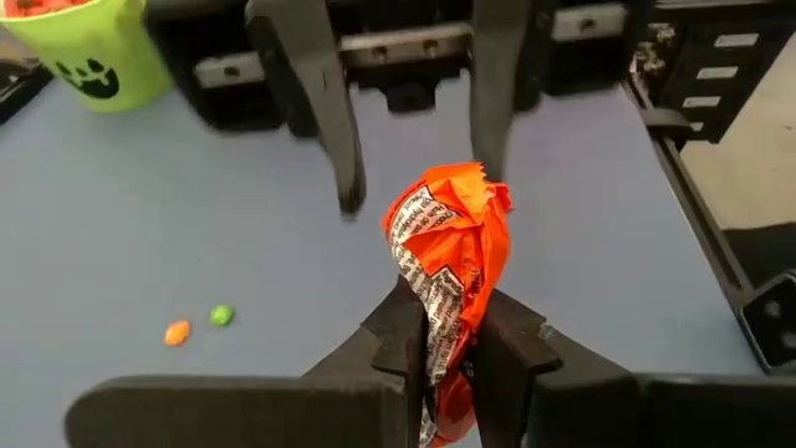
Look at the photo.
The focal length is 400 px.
[request] Give me the range from the camera to the crumpled red-orange candy @ x=447, y=280. No need to be exact.
[reply] Close to 9 cm.
